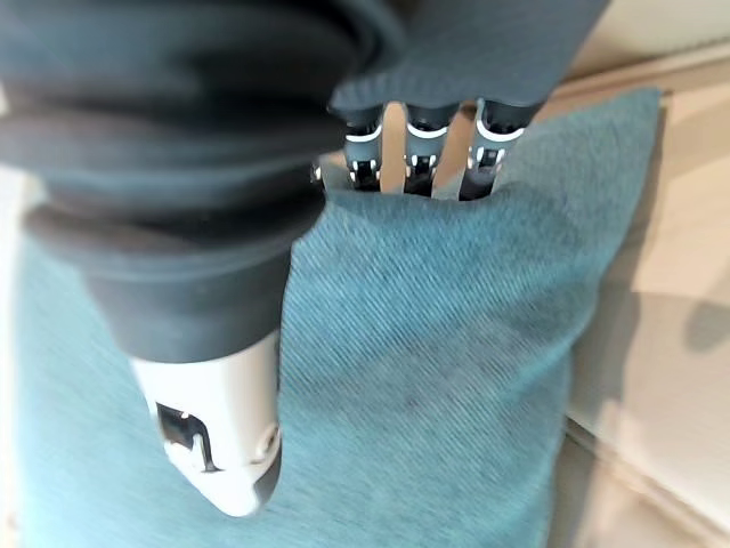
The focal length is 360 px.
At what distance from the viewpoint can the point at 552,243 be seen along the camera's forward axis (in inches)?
5.95

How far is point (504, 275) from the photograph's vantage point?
0.494 feet

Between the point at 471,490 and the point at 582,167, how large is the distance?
0.505ft

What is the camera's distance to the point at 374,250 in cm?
13.4

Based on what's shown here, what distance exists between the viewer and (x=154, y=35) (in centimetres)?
3.7

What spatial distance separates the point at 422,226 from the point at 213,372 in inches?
3.83

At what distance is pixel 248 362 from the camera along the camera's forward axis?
66mm

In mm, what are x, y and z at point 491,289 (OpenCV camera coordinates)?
(60, -1, 151)

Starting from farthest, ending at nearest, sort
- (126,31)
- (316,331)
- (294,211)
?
1. (316,331)
2. (294,211)
3. (126,31)

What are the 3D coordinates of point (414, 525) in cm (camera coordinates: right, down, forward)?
(2.9, 10.2, 15.8)

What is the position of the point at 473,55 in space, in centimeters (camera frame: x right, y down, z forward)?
(2.2, -4.1, 6.2)

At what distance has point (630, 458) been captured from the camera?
167mm

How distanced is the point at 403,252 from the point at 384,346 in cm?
3.8

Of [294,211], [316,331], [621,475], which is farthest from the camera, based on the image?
[621,475]

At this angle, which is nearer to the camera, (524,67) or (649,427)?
(524,67)

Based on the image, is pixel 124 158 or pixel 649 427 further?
pixel 649 427

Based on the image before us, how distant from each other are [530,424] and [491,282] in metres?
0.071

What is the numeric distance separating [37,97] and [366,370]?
0.123 meters

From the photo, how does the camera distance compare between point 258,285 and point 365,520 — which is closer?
point 258,285

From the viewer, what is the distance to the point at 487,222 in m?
0.144

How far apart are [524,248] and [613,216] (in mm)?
53

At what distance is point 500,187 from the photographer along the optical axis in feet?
0.503

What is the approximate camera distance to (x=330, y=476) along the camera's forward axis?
14.9 cm
